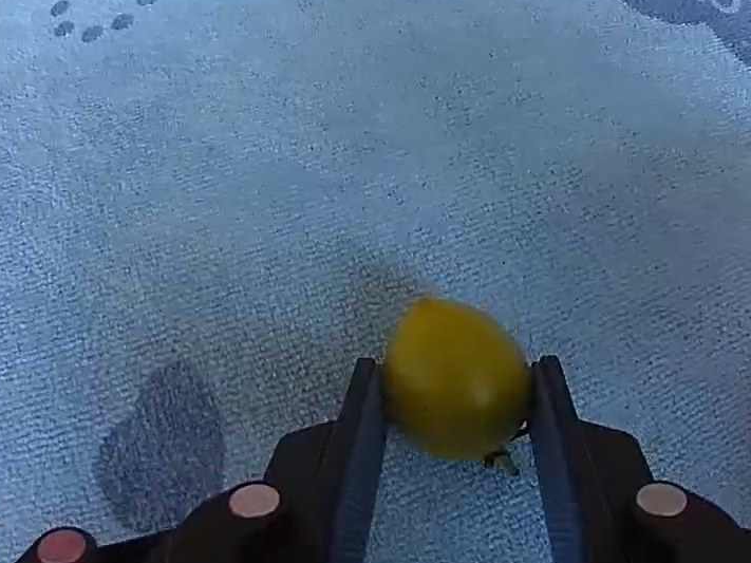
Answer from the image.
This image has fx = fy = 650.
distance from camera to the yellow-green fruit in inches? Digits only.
4.3

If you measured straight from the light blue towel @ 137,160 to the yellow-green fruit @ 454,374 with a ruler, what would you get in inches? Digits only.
4.0

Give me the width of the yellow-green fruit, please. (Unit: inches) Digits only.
1.1

